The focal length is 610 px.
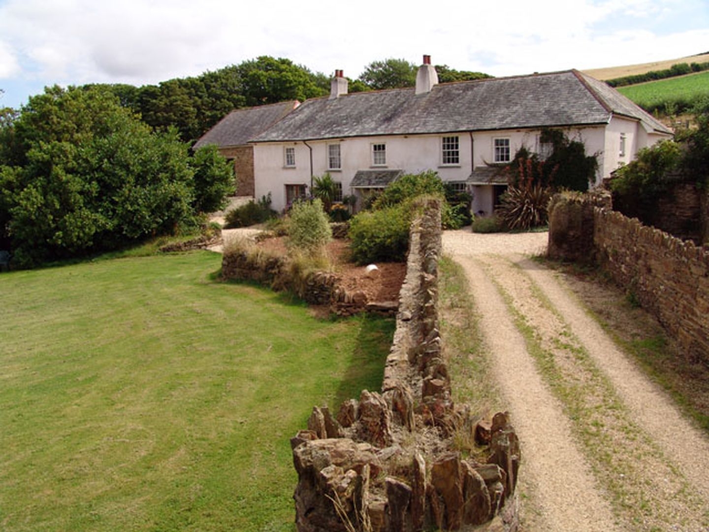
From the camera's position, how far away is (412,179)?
91.3 ft

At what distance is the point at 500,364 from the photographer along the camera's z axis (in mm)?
9062

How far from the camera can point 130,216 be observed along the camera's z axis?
28.0 m

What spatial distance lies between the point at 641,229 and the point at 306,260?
839 centimetres

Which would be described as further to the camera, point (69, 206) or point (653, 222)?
point (69, 206)

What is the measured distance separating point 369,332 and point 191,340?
4088mm

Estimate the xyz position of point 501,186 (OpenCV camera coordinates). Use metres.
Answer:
(6.85, -3.68, 28.61)

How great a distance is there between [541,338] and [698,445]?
3.91 meters

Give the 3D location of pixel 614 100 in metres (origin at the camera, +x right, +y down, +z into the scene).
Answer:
(12.16, -7.72, 28.69)

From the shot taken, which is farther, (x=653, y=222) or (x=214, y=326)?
(x=653, y=222)

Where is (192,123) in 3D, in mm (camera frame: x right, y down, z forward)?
(-15275, -13462, 58000)

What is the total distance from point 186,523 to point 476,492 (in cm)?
386

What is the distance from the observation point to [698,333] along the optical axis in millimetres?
8867

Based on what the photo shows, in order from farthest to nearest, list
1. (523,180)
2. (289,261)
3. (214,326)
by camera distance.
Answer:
(523,180)
(289,261)
(214,326)

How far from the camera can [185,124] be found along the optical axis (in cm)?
5822

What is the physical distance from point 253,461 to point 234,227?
1123 inches

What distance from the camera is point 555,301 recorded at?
498 inches

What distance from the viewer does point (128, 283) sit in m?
21.5

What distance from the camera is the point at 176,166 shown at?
29359 mm

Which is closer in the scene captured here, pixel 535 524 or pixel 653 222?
pixel 535 524

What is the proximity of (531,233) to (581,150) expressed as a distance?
515 cm

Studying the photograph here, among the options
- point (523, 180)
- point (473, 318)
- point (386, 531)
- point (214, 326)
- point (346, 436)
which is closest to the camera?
point (386, 531)

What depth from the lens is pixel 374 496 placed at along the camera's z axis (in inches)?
160
